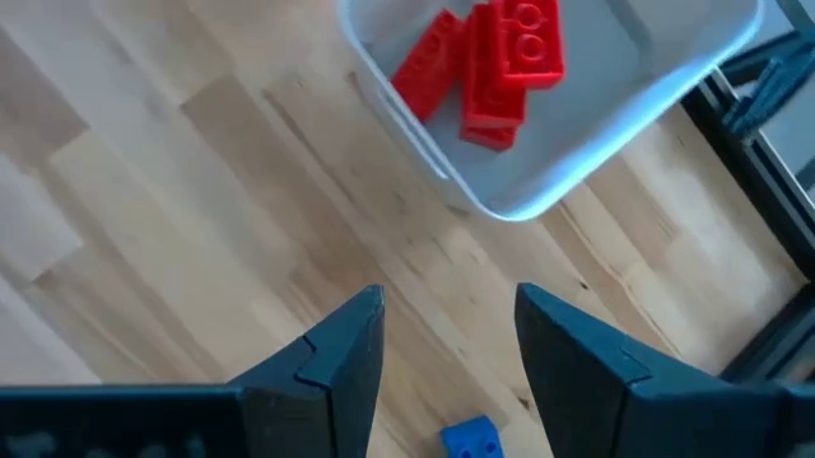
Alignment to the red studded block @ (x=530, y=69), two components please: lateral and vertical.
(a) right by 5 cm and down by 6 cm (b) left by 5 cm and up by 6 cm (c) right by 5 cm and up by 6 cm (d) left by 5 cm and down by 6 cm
c
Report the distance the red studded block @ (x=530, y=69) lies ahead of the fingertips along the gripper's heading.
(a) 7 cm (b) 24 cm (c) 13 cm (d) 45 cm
c
